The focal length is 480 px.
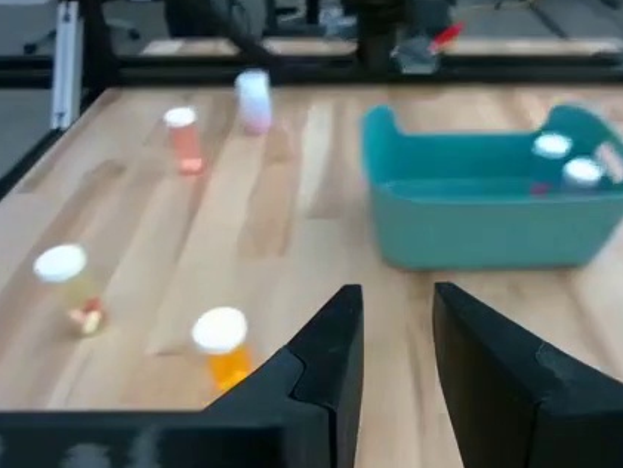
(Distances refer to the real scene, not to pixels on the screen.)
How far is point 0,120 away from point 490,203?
2827 mm

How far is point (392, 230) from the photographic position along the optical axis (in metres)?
0.335

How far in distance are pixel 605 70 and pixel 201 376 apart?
61.6 cm

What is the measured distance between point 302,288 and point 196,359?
8.7 centimetres

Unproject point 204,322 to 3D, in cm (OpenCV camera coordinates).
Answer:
(-5.6, 4.7, 26.4)

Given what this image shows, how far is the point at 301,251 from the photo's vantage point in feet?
1.271

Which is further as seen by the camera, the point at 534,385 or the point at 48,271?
the point at 48,271

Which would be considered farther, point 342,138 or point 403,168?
point 342,138

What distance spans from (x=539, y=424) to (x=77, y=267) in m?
0.303

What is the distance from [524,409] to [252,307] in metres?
0.291

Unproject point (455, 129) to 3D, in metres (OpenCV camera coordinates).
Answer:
(0.162, -0.117, 0.525)

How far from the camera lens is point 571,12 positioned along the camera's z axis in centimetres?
327.5

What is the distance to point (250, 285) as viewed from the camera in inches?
14.27

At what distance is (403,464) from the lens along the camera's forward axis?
9.86 inches

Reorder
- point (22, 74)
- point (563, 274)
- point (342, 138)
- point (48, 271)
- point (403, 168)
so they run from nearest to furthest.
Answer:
point (48, 271) → point (563, 274) → point (403, 168) → point (342, 138) → point (22, 74)

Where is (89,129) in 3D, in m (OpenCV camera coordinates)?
(-0.252, -0.120, 0.576)

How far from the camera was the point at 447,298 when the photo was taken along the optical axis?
9.9 cm

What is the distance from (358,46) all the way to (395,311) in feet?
1.375

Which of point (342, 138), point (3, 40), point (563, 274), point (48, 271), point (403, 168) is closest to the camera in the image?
point (48, 271)

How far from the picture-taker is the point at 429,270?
0.358 meters

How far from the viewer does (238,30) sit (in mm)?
608

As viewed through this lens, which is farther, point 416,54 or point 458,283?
point 416,54

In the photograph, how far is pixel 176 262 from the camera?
388 millimetres
